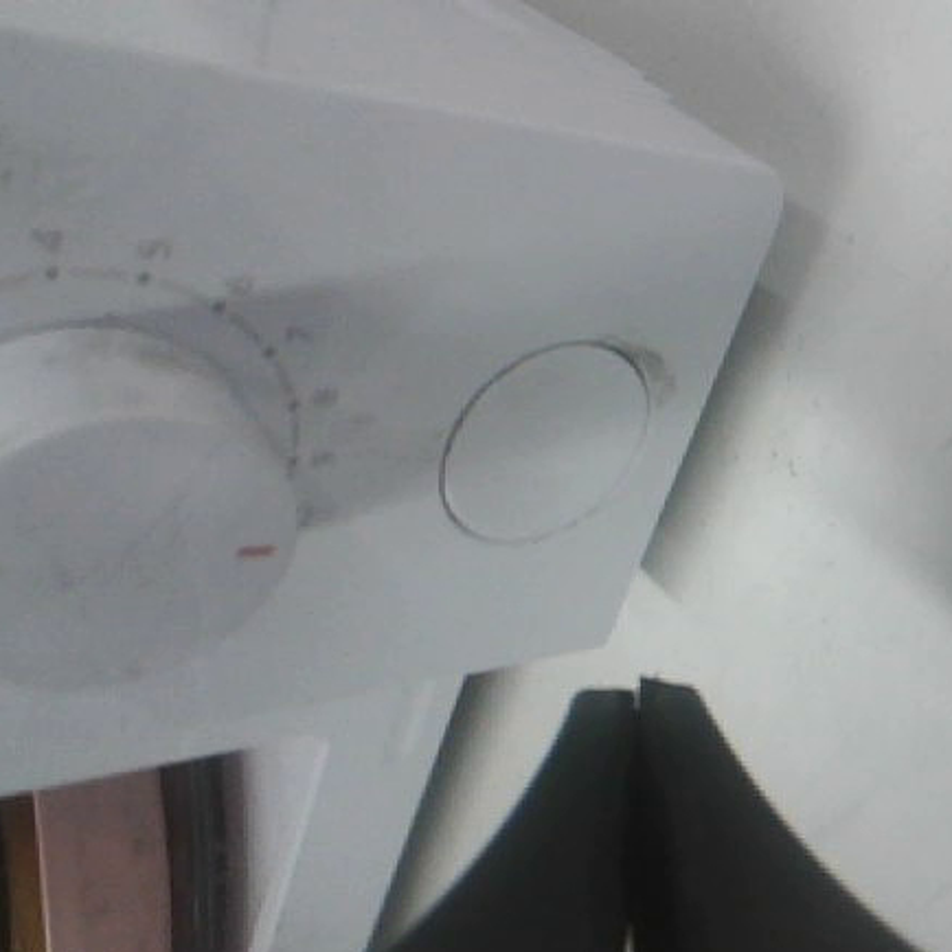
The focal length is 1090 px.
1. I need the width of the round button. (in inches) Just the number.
1.4
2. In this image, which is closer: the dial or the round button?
dial
